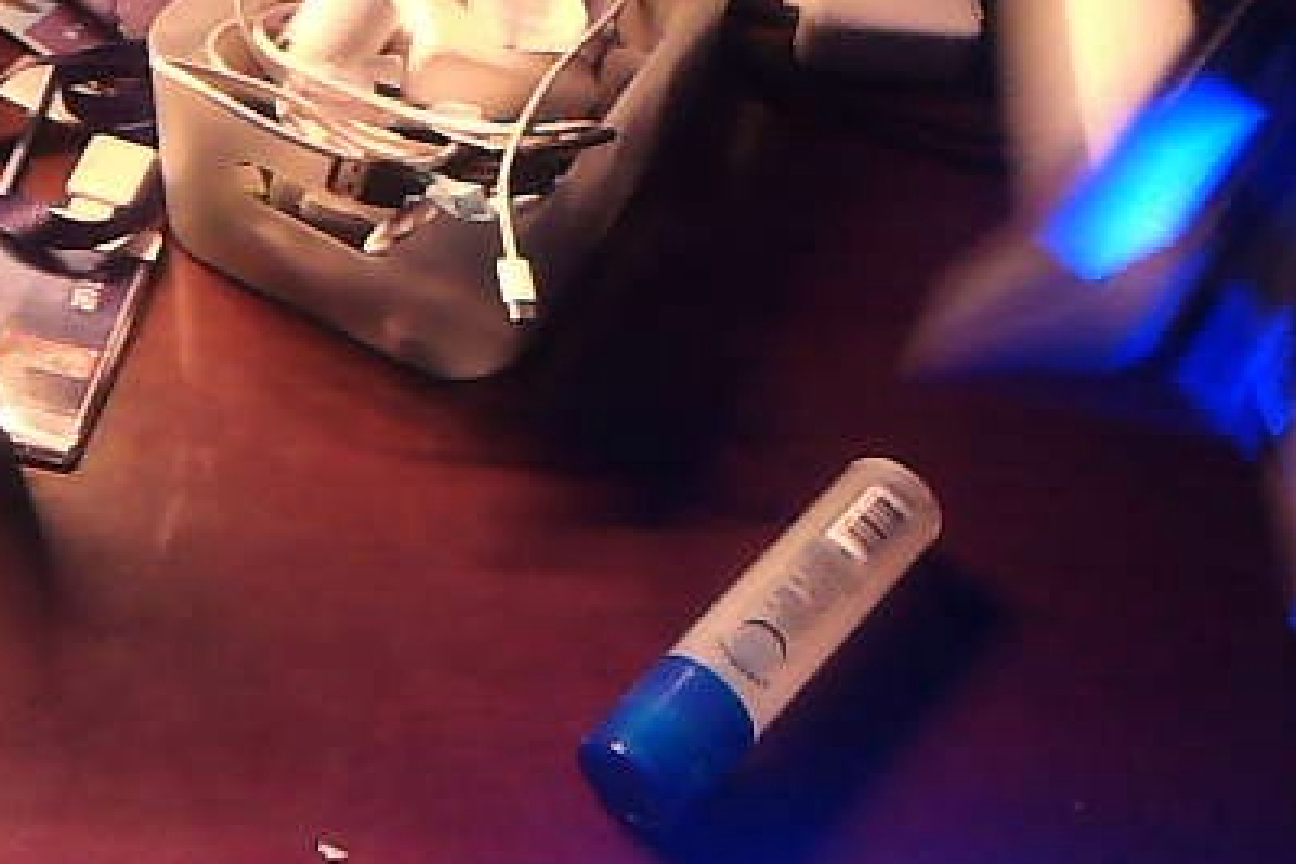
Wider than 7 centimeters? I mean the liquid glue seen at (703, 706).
no

